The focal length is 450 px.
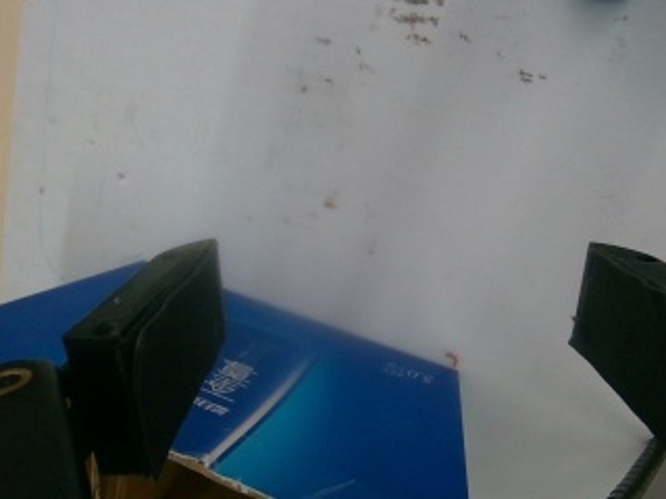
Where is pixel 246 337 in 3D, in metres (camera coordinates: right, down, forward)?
(-0.052, 0.053, 0.275)

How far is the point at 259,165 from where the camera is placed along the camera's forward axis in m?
0.31

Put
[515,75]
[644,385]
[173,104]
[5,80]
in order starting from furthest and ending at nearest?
[5,80], [173,104], [515,75], [644,385]

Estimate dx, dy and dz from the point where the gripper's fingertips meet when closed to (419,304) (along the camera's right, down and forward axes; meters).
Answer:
(0.044, 0.030, 0.193)

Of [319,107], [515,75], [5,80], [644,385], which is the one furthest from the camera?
[5,80]

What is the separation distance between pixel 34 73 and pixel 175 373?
345mm

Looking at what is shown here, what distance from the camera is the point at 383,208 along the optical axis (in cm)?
29.7

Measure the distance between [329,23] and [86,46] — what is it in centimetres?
17.2

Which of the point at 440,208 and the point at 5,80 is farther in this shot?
the point at 5,80

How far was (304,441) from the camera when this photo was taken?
0.658ft

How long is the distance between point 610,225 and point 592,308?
0.22 metres

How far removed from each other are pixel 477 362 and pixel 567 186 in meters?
0.13

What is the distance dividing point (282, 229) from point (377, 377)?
11.8cm

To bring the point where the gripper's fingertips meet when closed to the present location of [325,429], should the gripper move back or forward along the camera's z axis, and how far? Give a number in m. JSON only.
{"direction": "forward", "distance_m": 0.099}

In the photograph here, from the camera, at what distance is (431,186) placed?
28.8 cm

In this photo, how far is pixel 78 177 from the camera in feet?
1.11

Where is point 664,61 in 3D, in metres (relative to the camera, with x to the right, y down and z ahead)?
(0.190, -0.108, 0.247)

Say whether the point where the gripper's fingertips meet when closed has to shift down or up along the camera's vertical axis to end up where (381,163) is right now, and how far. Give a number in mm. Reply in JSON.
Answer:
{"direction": "up", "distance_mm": 63}

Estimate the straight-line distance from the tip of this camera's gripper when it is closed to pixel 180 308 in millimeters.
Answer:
53

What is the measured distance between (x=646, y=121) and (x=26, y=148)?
421mm

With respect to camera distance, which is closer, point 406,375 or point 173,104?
point 406,375

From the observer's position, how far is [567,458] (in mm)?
306

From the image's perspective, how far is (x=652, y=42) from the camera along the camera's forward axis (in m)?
0.25

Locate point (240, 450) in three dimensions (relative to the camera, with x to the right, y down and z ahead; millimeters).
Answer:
(-38, 82, 186)

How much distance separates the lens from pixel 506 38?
0.860 feet

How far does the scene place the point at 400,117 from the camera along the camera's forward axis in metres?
0.28

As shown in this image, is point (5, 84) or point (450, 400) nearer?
point (450, 400)
